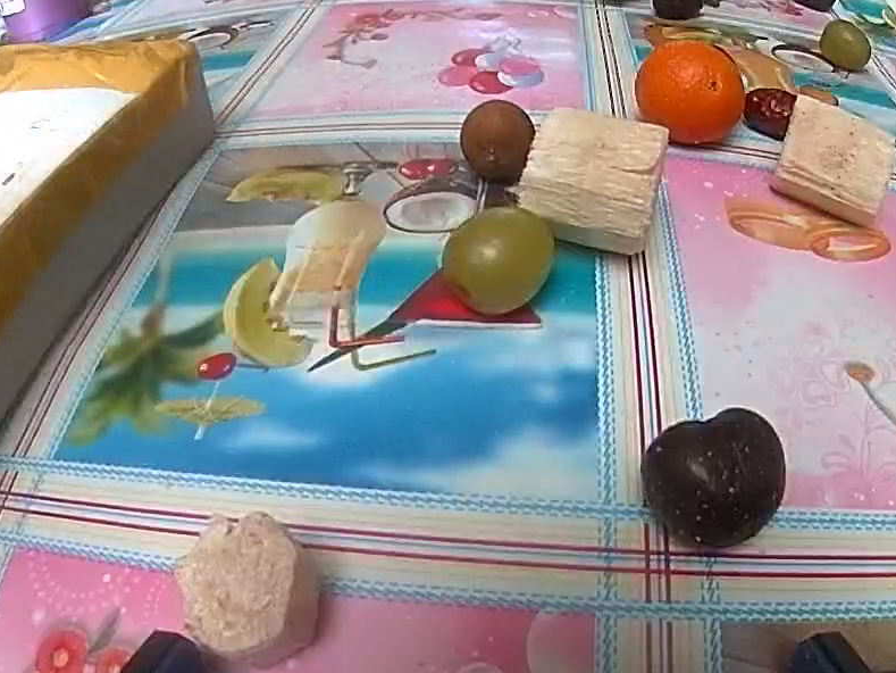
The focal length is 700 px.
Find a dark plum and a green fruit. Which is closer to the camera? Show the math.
Dark plum: pixel (713, 475), depth: about 11.4 cm
Green fruit: pixel (499, 257), depth: about 14.9 cm
Compare the depths: 11.4 < 14.9
Answer: dark plum
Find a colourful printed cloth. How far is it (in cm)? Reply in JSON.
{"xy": [390, 395], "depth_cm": 14.9}
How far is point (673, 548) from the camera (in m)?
0.127
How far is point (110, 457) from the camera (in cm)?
13.9
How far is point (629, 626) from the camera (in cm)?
11.8
